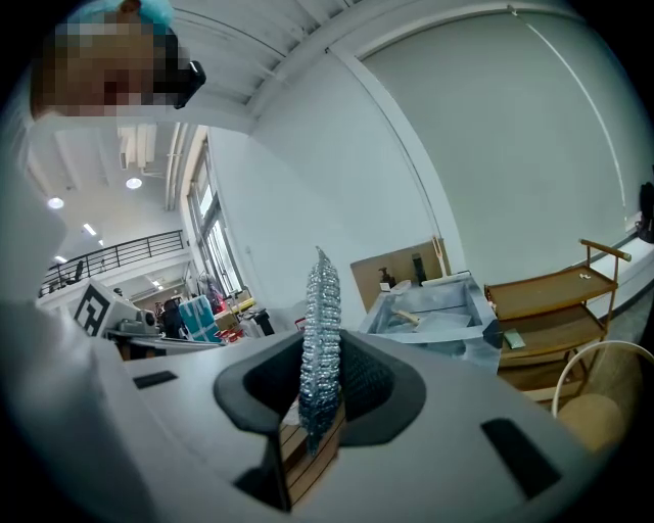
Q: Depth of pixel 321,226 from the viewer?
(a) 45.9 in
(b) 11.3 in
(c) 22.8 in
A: a
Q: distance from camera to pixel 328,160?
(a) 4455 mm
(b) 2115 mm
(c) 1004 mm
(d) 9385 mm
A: c
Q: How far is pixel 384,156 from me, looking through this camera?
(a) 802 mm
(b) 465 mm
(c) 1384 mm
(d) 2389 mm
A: a
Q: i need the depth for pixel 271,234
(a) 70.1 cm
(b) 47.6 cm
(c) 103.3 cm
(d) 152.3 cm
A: d
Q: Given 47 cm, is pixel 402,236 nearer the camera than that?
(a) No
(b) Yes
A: a
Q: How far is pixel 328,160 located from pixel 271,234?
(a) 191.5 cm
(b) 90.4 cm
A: b
